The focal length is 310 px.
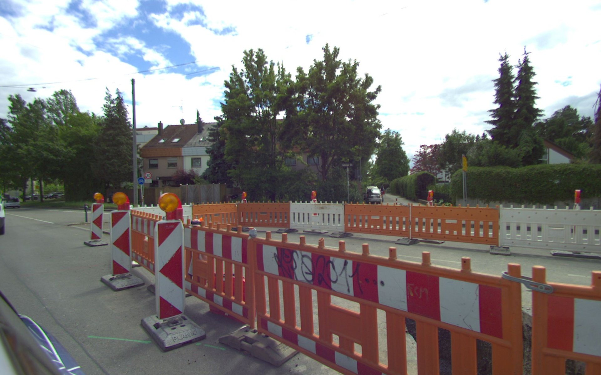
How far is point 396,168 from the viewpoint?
2689 inches

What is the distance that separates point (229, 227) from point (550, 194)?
1377 cm

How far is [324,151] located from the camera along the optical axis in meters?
21.1

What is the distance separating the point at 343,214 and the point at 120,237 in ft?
24.9

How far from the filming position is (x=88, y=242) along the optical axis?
10255mm

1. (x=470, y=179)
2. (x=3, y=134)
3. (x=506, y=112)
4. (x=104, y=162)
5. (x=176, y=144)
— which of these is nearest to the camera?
(x=470, y=179)

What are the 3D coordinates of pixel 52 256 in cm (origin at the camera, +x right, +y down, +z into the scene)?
(-606, 170, 777)

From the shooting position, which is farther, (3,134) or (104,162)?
(3,134)

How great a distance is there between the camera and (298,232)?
11.9m

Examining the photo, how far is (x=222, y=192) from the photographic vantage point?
24712 mm

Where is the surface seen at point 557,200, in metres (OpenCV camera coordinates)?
(11.34, 0.57, 13.54)

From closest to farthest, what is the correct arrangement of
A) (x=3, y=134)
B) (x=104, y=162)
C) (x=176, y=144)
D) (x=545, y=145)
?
(x=545, y=145), (x=104, y=162), (x=176, y=144), (x=3, y=134)

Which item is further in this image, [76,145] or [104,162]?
[76,145]

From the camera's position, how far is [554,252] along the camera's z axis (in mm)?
7349

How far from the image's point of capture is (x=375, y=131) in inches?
779

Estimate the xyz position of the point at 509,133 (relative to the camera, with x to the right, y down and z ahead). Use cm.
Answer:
(1287, -308, 1878)

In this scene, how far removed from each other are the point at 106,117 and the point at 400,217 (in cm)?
4042

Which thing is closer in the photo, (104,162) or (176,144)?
(104,162)

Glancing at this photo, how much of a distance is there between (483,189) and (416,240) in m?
8.79

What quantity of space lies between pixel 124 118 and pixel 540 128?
136 ft

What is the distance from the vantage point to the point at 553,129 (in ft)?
175

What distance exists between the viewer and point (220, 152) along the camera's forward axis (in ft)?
88.4

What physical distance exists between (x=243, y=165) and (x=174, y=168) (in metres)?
22.5
